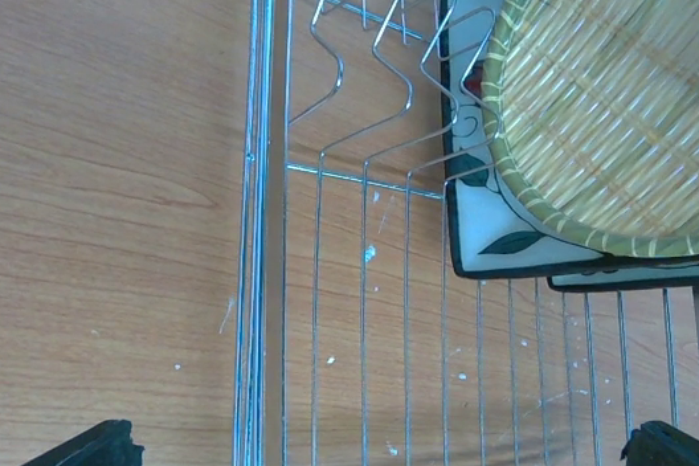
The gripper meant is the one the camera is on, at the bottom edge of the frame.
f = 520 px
TCP approach distance the rack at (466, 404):
21 cm
jaw tips to the tan woven plate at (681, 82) forward along the approach axis:
19 cm
the tan woven plate sideways distance from gripper:
right 14 cm
